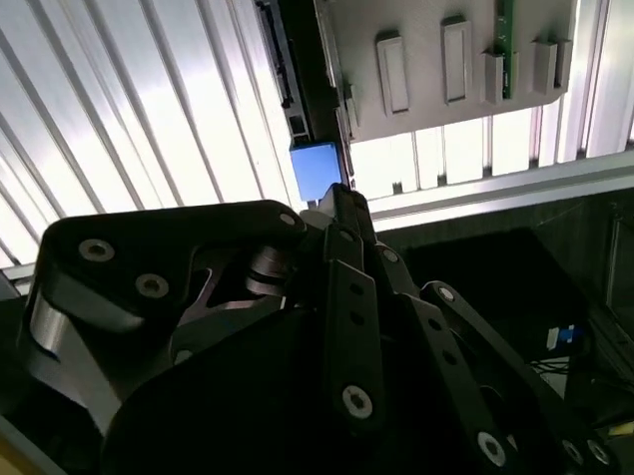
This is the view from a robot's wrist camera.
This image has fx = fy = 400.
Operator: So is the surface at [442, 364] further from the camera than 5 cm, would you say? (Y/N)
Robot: Y
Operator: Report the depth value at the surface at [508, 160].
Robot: 34.0 cm
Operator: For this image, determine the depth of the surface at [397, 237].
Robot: 132.1 cm
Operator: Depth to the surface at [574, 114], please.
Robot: 31.7 cm
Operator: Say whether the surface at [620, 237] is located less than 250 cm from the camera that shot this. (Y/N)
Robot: Y
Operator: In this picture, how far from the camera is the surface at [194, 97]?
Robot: 31.7 cm
